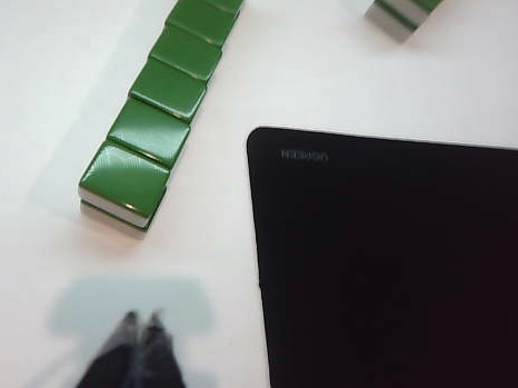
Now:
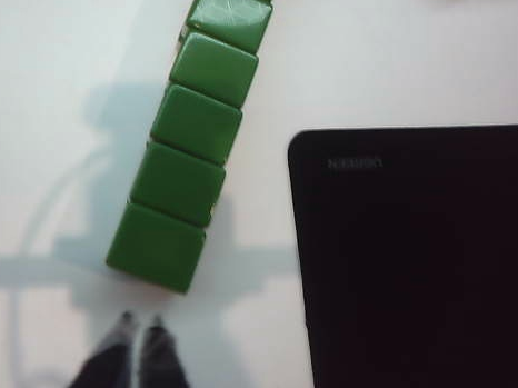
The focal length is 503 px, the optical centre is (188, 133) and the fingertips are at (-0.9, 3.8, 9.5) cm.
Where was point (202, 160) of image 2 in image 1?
[170, 116]
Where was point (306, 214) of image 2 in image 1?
[261, 191]
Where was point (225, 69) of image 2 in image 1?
[194, 53]
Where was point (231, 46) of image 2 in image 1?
[200, 40]
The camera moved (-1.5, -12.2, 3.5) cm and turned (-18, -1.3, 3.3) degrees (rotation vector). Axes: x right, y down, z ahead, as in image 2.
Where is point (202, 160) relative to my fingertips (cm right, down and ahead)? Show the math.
Same point in image 1: (170, 116)
Lens distortion: small
Corrected for the turn = (170, 116) rotated by (18, 1.3, -3.3) degrees = (175, -48)
Shift in y = -48 - 160 = -208 px
Pixels from centre = -48 - 133 = -181 px
Depth = (focal length · move down - pixels from centre · move ahead) / shift = (503 · (-12.2) - (-181) · 3.5) / (-208) = (-6136.6 - (-633.5)) / (-208) = -5503.1 / (-208) = 26.5 cm
Right of the camera = (x - centre x) · depth / focal length = (202 - 188) · 26.5 / 503 = 0.7 cm
Down from the camera = (y - centre y) · depth / focal length = (160 - 133) · 26.5 / 503 = 1.4 cm
Offset = (right, down, depth) - fingertips = (0.7, 1.4, 26.5) - (-0.9, 3.8, 9.5) = (1.6, -2.4, 17.0) cm
Is that point where the fingertips would close? no
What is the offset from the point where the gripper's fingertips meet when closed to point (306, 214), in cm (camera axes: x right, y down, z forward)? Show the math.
Same point in image 1: (261, 191)
Lens distortion: small
Corrected for the turn = (261, 191) rotated by (18, 1.3, -3.3) degrees = (273, 27)
Shift in y = 27 - 214 = -187 px
Pixels from centre = 27 - 133 = -106 px
Depth = (focal length · move down - pixels from centre · move ahead) / shift = (503 · (-12.2) - (-106) · 3.5) / (-187) = (-6136.6 - (-371)) / (-187) = -5765.6 / (-187) = 30.8 cm
Right of the camera = (x - centre x) · depth / focal length = (306 - 188) · 30.8 / 503 = 7.2 cm
Down from the camera = (y - centre y) · depth / focal length = (214 - 133) · 30.8 / 503 = 5.0 cm
Offset = (right, down, depth) - fingertips = (7.2, 5.0, 30.8) - (-0.9, 3.8, 9.5) = (8.1, 1.2, 21.3) cm
Is that point where the fingertips would close? no
